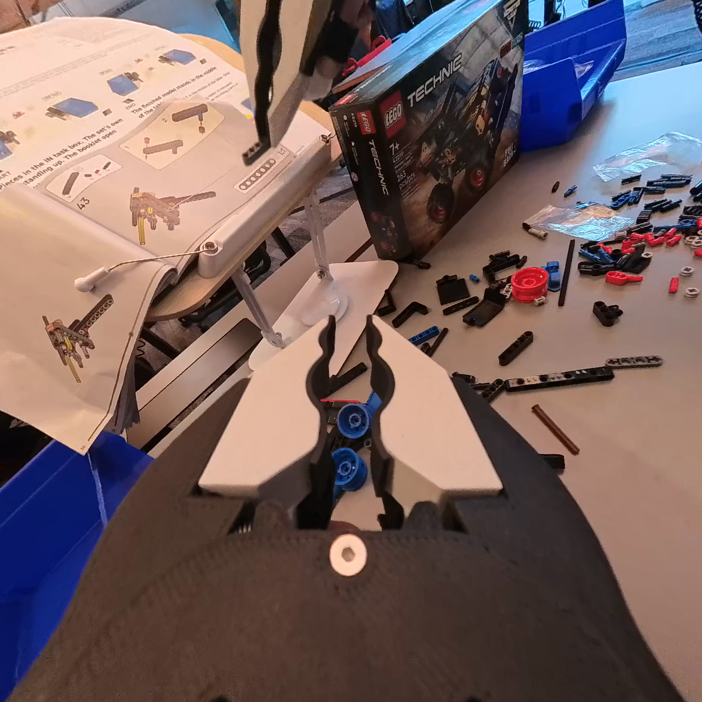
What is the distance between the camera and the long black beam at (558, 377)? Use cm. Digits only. 22.6
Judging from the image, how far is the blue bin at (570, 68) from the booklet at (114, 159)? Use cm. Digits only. 52.6
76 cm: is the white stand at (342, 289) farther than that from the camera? no
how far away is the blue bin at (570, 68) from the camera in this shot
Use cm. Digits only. 36.8
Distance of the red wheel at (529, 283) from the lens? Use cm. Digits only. 28.9
